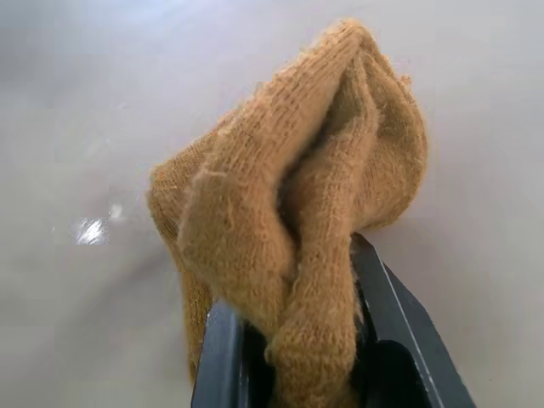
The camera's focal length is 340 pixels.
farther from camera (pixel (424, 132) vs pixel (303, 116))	Pixel (424, 132).
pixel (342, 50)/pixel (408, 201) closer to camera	Pixel (342, 50).
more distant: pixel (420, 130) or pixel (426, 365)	Pixel (420, 130).
